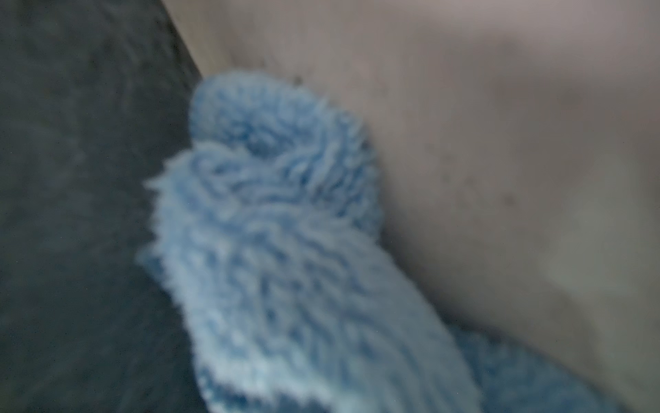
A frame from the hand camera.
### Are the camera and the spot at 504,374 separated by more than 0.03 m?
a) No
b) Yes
b) Yes

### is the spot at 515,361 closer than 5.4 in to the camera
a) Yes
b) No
a) Yes

